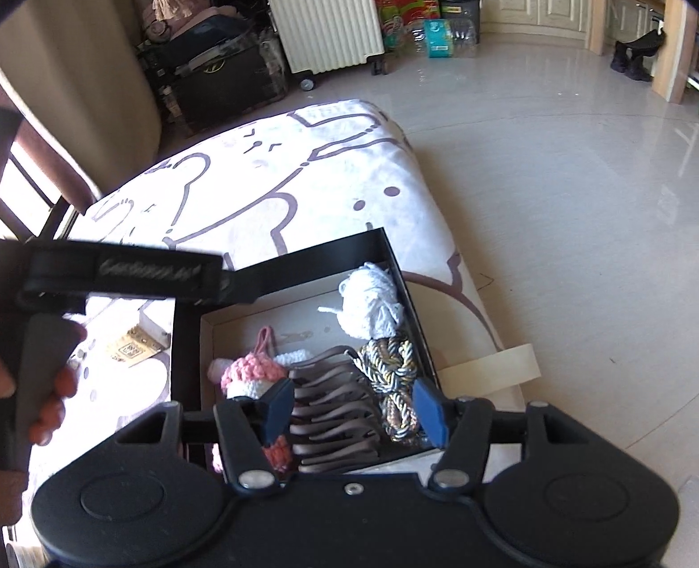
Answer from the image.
Estimate the distance that separates the printed card @ (133,346) and point (295,119).
[A] 304 millimeters
[B] 468 millimeters
[C] 197 millimeters
[D] 128 millimeters

B

Check whether the distance from the camera to point (295,119) is below 990 millimeters.
[A] No
[B] Yes

B

Range to the printed card @ (133,346)?
[A] 192 millimeters
[B] 776 millimeters
[C] 306 millimeters
[D] 487 millimeters

C

Work out which of point (449,294) and point (73,267) is closer to the camera.
[A] point (73,267)
[B] point (449,294)

A

Compare point (504,188) with point (532,331): which one is closer to the camera?
[A] point (532,331)
[B] point (504,188)

A

How far is point (93,164) from where the picture was taken?
[A] 615 millimeters
[B] 426 millimeters

A

